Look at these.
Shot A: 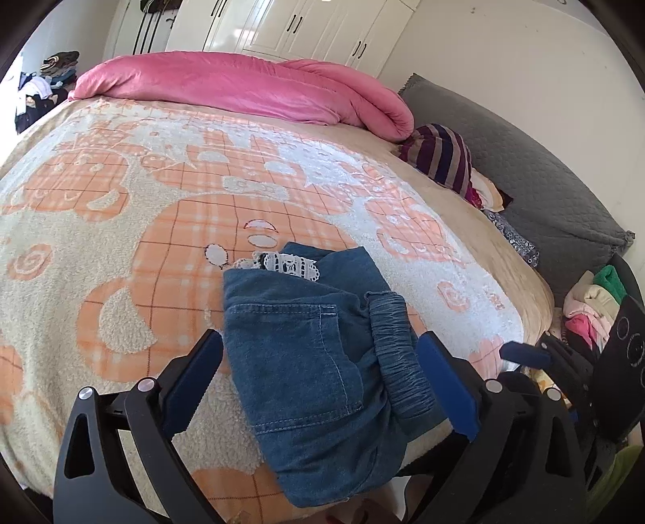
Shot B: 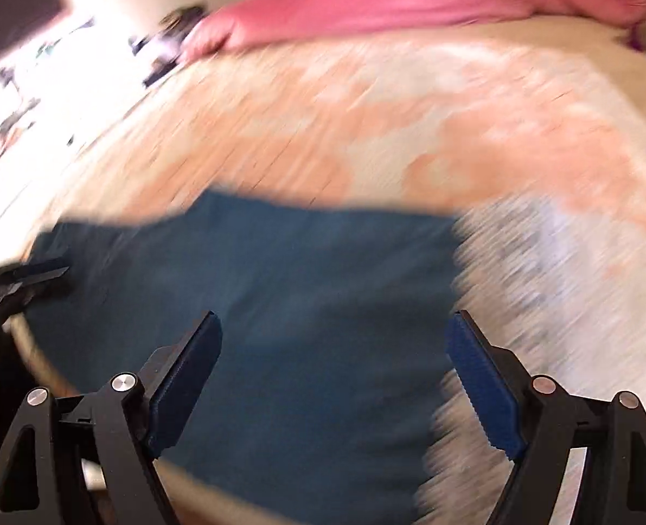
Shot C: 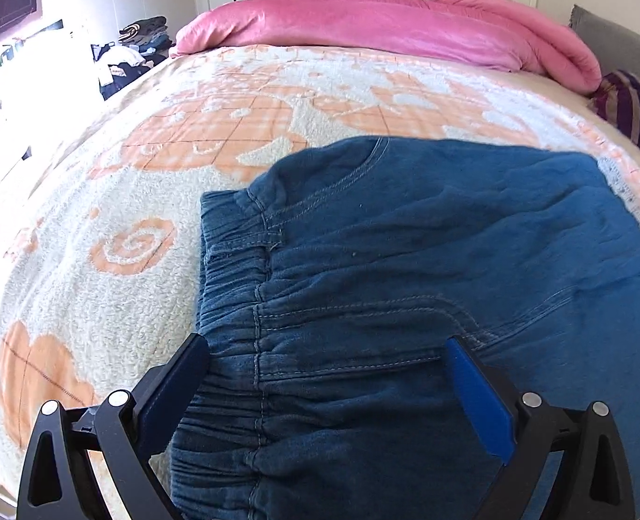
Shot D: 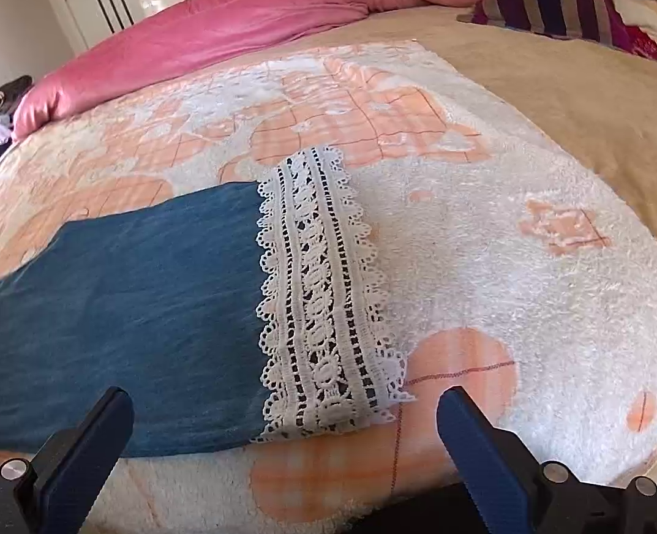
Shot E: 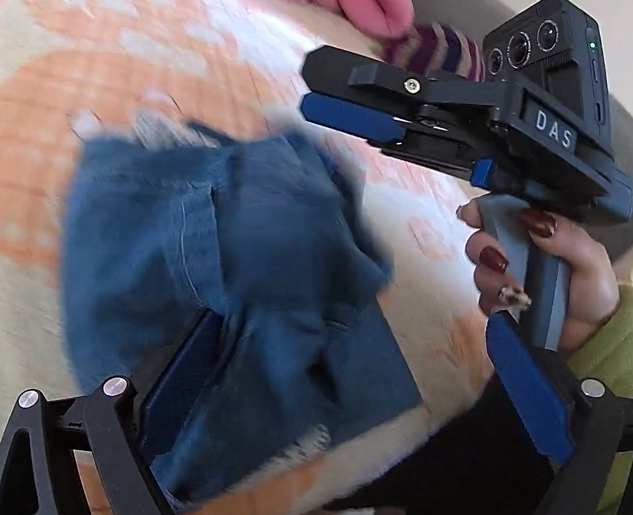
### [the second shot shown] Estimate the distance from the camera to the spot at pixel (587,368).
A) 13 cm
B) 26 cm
A

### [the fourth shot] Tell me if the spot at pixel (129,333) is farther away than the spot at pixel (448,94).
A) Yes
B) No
B

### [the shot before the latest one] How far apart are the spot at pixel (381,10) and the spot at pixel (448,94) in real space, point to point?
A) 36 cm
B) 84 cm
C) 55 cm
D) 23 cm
B

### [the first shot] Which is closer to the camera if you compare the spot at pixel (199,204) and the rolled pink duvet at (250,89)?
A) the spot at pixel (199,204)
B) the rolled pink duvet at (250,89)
A

